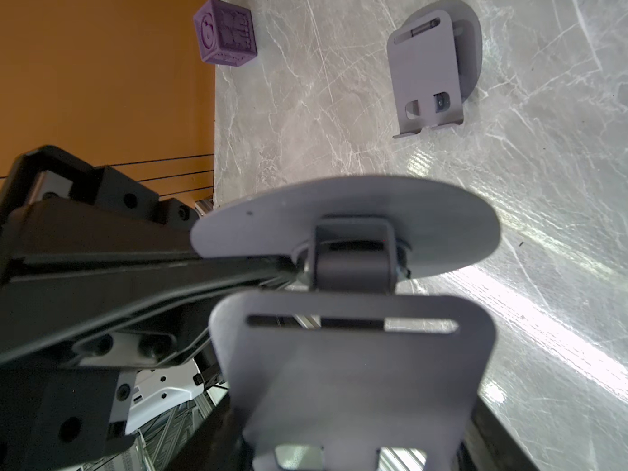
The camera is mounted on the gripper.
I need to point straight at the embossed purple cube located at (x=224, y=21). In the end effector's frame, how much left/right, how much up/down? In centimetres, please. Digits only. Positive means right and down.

[-16.6, -11.9]

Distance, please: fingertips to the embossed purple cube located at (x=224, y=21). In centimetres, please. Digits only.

43.3

